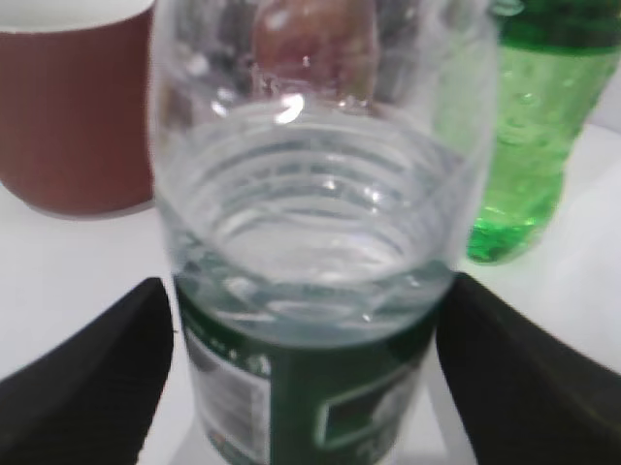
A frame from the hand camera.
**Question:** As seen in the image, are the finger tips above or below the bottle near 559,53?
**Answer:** Below.

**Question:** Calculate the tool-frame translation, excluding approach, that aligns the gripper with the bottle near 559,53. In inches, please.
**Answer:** 3.0 in to the right and 2.3 in up.

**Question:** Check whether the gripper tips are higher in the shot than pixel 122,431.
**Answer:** Yes.

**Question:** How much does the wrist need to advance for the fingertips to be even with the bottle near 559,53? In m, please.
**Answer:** Roughly 0.050 m.

